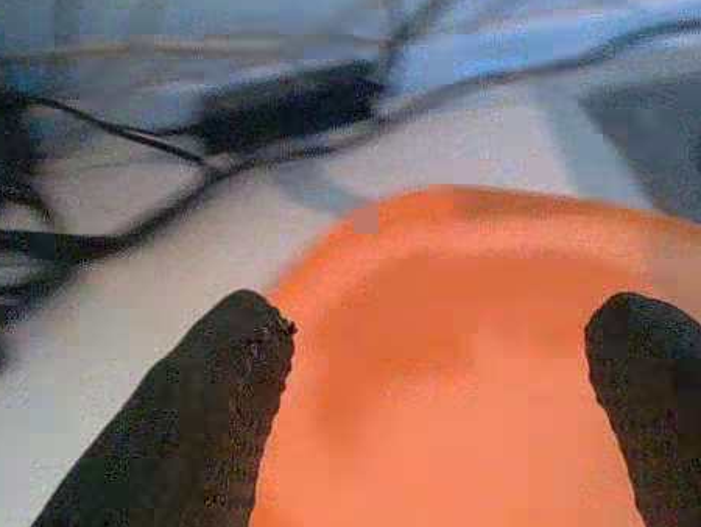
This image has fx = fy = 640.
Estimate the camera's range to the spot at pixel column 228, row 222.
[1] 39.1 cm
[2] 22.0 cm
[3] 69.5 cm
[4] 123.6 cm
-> [1]
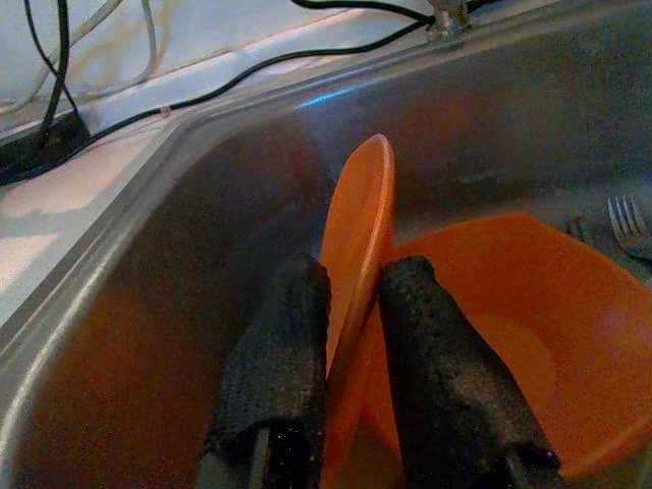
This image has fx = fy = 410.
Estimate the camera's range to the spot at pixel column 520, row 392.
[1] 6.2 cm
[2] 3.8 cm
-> [1]
